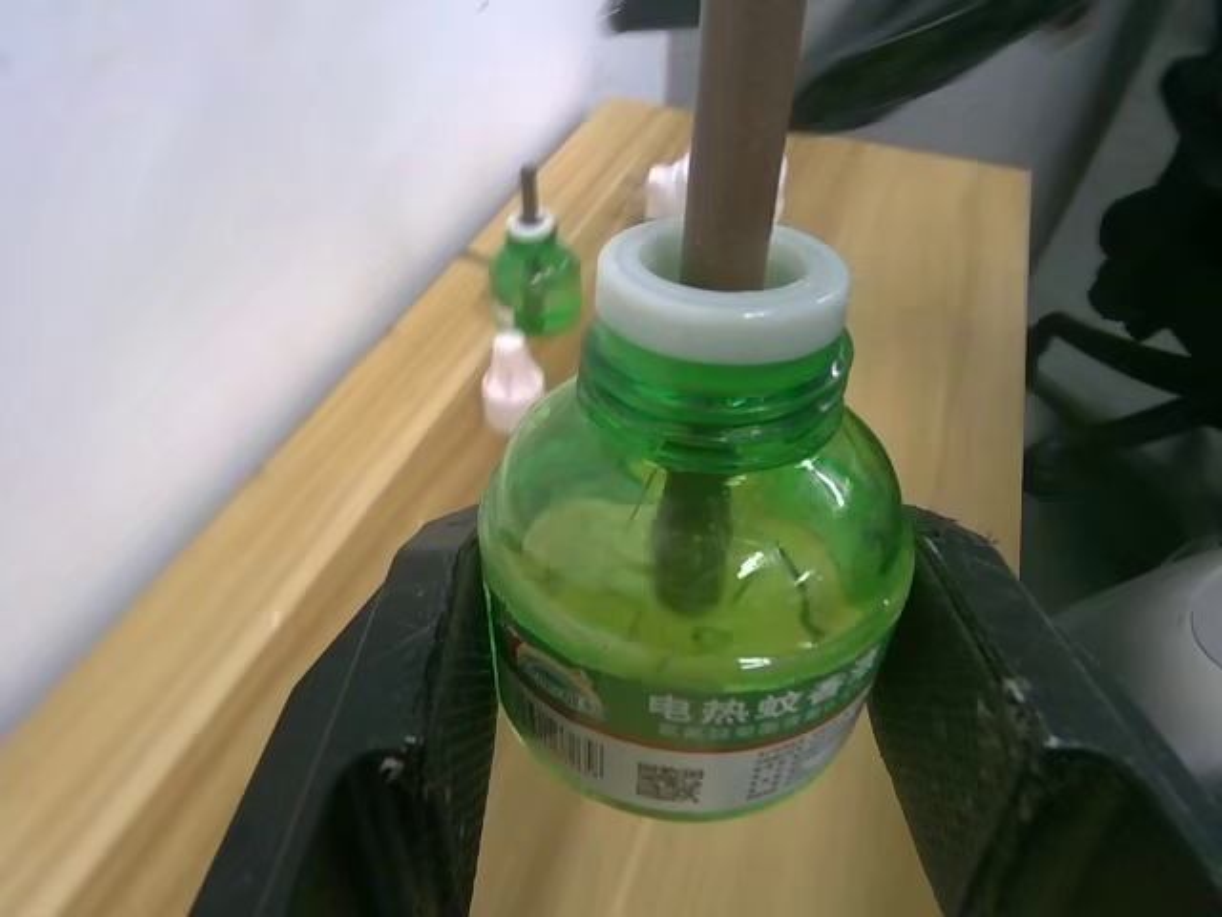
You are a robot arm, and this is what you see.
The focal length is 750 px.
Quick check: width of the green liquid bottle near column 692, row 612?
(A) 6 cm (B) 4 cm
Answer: B
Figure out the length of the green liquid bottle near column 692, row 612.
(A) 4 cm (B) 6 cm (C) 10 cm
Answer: B
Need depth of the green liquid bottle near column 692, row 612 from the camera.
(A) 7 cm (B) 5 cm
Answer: A
